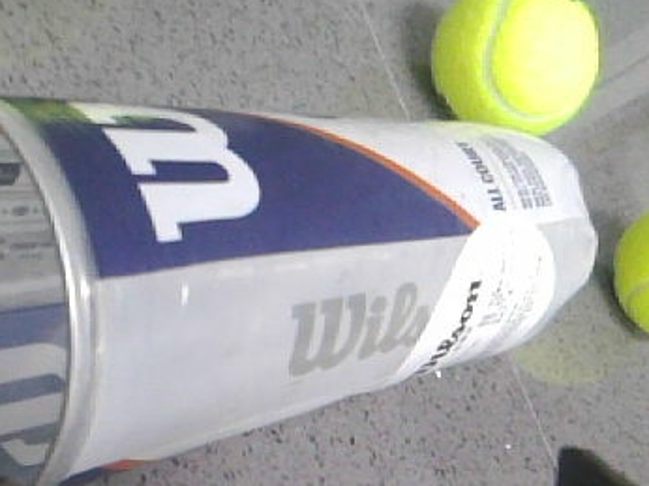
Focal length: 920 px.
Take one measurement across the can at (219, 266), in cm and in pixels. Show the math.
Real size ≈ 6.5 cm
Edges: (209, 439), (229, 113)
Apparent size = √((229 − 209)² + (439 − 113)²) = 327 px
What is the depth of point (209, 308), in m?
0.157
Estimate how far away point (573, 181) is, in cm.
27.7
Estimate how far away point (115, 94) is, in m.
0.262
